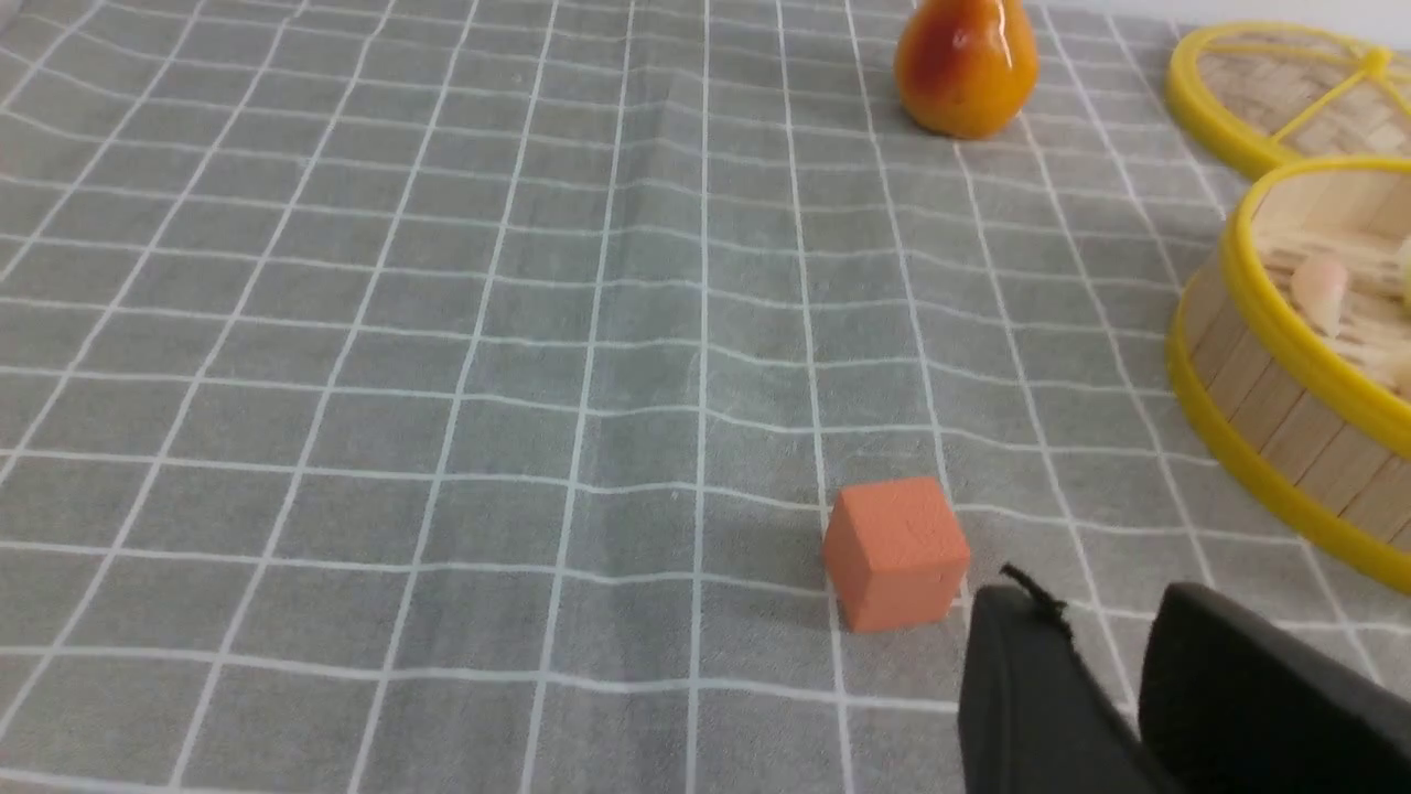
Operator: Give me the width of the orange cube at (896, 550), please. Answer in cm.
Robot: roughly 5 centimetres
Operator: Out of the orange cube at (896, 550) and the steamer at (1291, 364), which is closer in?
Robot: Closer: the orange cube
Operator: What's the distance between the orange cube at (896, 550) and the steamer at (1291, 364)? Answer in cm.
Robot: I get 18 centimetres.
